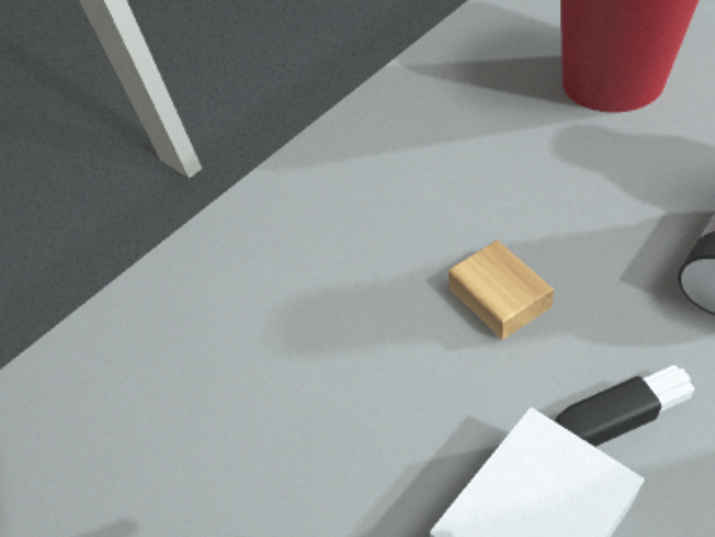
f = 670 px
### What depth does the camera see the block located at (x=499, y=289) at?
272 mm

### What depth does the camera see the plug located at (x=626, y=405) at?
231 mm

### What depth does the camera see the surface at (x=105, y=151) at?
1743 mm

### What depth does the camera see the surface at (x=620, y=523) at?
218 mm

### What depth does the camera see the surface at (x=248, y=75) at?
1863 mm

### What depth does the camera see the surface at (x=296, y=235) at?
330 mm

